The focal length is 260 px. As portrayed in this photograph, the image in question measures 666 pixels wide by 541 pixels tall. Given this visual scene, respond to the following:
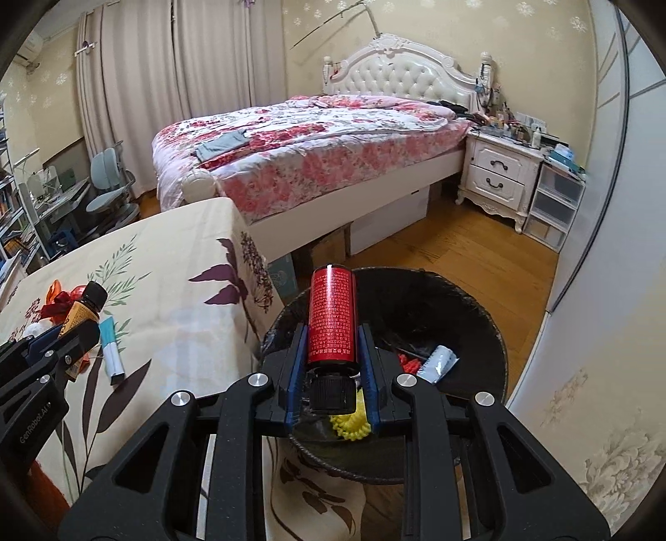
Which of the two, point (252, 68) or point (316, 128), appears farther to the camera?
point (252, 68)

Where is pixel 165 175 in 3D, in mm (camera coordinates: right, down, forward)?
(-517, -285, 629)

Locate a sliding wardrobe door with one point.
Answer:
(603, 249)

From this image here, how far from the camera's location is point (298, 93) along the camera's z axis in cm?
281.6

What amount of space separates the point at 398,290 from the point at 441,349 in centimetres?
10.6

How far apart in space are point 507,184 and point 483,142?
0.301m

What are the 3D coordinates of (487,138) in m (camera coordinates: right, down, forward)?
(0.954, -0.811, 1.241)

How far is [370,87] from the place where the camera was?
2.041 meters

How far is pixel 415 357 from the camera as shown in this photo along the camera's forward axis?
350mm

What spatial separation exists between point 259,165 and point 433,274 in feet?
1.904

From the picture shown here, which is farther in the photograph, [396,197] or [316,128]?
[396,197]

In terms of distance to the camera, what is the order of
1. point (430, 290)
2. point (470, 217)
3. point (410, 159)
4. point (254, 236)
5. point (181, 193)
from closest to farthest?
point (430, 290), point (181, 193), point (254, 236), point (410, 159), point (470, 217)

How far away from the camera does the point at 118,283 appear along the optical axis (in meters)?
0.251

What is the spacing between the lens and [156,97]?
5.713 feet

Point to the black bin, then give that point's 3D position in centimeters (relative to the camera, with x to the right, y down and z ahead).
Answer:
(478,316), at (18.1, 5.9, 28.3)

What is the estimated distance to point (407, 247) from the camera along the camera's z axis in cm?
132.4

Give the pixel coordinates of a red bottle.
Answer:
[331,316]

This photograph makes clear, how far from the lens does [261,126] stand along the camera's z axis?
0.962 meters

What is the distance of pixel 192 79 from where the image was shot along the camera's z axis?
1.890 m

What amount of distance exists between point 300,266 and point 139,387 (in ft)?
3.155
